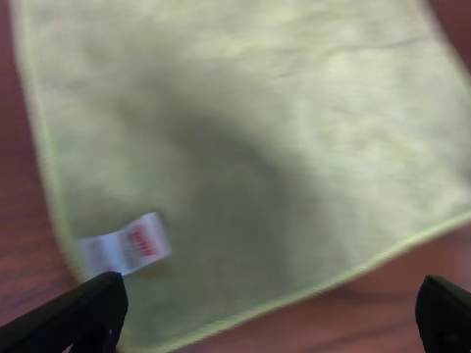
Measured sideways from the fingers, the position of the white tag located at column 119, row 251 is 6.9 cm left.
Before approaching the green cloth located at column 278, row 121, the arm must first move 0.6 cm right and 1.7 cm up.
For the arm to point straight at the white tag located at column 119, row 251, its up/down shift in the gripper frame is 2.4 cm down.
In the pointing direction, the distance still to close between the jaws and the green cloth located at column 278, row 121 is 12.1 cm.
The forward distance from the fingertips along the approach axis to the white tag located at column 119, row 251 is 4.6 cm.
